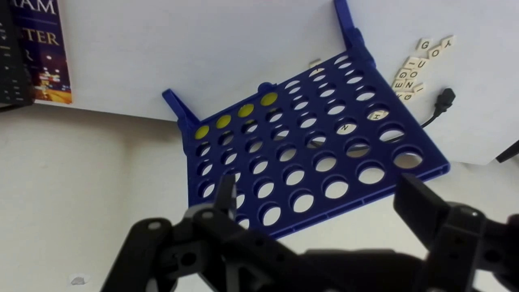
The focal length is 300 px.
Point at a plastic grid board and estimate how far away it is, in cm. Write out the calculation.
Position in the image: (345, 79)
Edge pixels: (188, 176), (398, 100)
Apparent size = sqrt((398 - 188)^2 + (176 - 100)^2) = 223 px
Physical size: about 25.1 cm
Distance from the camera = focal length * physical size / apparent size = 300 * 25.1 / 223 = 33.8 cm
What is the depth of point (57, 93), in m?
0.379
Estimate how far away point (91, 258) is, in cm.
35.5
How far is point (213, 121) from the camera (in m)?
0.402
